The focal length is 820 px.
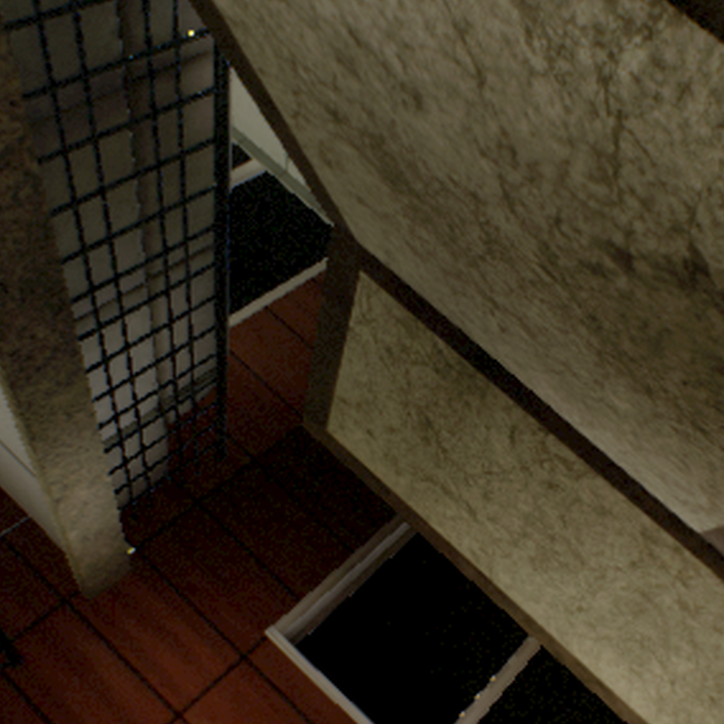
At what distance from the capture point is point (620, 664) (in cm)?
475

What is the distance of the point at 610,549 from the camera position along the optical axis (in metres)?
4.24

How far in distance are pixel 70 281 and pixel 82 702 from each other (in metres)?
2.55

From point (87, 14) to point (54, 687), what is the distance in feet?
11.9

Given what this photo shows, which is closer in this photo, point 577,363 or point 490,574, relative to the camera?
point 577,363

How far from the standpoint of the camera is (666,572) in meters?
4.00

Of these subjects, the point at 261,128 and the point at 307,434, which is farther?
the point at 261,128

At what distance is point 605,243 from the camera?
5.60ft

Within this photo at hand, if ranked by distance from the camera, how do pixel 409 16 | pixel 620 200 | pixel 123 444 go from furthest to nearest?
pixel 123 444 > pixel 409 16 > pixel 620 200

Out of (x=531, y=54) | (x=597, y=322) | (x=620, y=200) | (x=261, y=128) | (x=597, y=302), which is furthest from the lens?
(x=261, y=128)

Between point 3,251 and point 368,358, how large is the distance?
2.44 metres

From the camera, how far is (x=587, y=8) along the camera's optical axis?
114 centimetres

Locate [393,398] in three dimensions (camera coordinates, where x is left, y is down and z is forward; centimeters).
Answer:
(-22, 25, 503)

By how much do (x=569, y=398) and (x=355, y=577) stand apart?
2795 mm

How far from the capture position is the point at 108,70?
122 inches

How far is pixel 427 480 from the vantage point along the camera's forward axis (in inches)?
207

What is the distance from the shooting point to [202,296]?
15.2 ft

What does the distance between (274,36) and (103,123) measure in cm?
114

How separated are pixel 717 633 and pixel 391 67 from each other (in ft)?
11.2

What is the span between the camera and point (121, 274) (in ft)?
12.7

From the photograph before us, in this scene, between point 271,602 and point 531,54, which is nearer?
point 531,54

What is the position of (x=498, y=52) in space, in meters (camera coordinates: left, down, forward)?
(-0.24, -0.51, 1.43)

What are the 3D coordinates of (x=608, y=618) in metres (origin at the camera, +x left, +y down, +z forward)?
(-1.48, 1.54, 4.60)
